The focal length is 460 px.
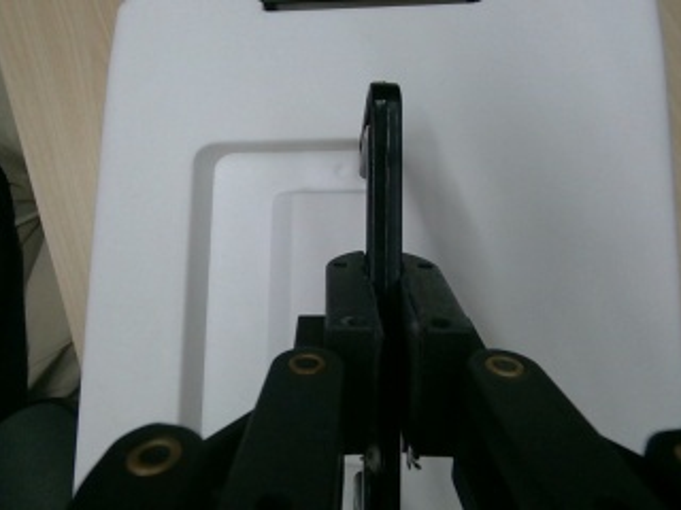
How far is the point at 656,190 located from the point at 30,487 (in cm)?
33.9

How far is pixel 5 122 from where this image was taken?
42.4cm

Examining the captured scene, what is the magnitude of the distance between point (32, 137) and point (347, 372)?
0.353 metres

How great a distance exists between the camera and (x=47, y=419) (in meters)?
0.267

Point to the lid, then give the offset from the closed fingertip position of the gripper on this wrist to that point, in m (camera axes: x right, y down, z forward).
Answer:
[539, 168], offset (0.060, -0.035, 0.044)

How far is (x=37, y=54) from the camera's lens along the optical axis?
341 mm

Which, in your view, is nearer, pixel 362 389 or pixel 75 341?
pixel 362 389

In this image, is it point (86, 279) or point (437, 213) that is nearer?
point (437, 213)

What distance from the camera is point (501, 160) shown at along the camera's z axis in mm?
159

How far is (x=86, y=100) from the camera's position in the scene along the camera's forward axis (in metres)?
0.333

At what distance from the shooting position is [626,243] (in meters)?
0.147

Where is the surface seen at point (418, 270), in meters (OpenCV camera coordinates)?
(0.016, 0.003, 0.097)

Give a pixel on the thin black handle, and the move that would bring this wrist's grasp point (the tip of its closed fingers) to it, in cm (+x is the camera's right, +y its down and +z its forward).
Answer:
(384, 160), offset (0.2, -2.5, -2.1)

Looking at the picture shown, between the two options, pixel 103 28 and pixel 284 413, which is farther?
pixel 103 28

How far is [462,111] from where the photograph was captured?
6.34 inches

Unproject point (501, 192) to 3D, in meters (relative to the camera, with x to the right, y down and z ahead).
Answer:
(0.054, -0.021, 0.158)

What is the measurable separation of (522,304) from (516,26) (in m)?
0.097

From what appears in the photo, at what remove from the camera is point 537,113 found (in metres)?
0.158
